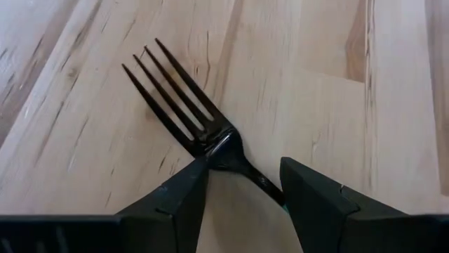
**in gripper frame, up/down to the fork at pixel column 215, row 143? Use a full sentence.**
From the hand camera's perspective, the fork is offset from the gripper centerline by 11 mm up.

**Looking at the image, is the fork situated on the gripper's left or right? Use a full sentence.**
To reach the fork, the hand has to go left.

**At what distance from the camera does the fork appear? Use a full sentence.**
The fork has a depth from the camera of 109 mm.

